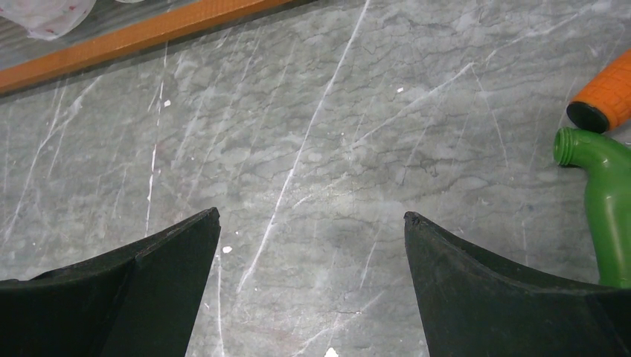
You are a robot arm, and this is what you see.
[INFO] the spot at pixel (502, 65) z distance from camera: 7.7 in.
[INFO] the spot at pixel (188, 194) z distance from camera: 10.5 in.
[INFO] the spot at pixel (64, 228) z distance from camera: 12.3 in.
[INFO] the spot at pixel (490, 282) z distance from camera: 2.8 in.
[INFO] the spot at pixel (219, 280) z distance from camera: 9.7 in.
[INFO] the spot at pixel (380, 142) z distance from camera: 8.5 in.
